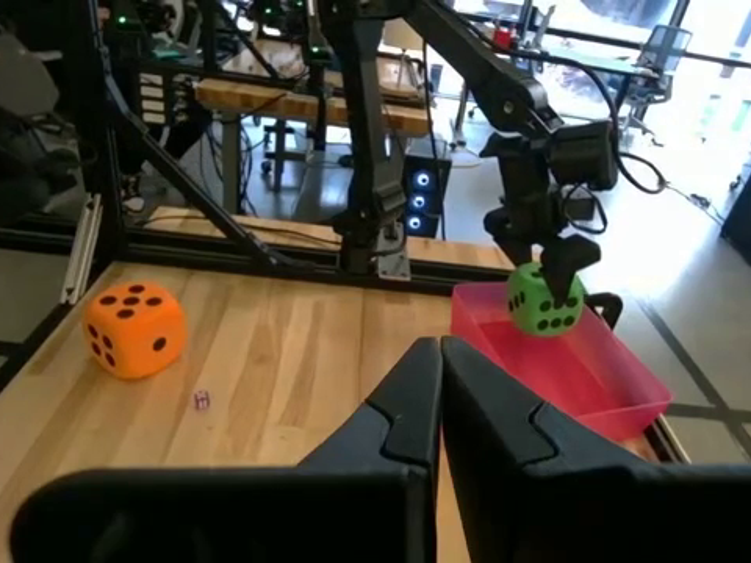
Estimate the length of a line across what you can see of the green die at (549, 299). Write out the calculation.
Physical size ~ 9.7 cm
Edges: (509, 299), (584, 299)
Apparent size = 584 - 509 = 75 px
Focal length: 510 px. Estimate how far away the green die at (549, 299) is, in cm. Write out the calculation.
Distance from the camera = focal length * physical size / apparent size = 510 * 9.7 / 75 = 66.0 cm
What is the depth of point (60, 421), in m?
0.51
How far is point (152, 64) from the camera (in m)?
1.65
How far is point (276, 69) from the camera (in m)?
1.80
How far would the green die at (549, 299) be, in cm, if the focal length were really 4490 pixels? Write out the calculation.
Distance from the camera = focal length * physical size / apparent size = 4490 * 9.7 / 75 = 580.7 cm
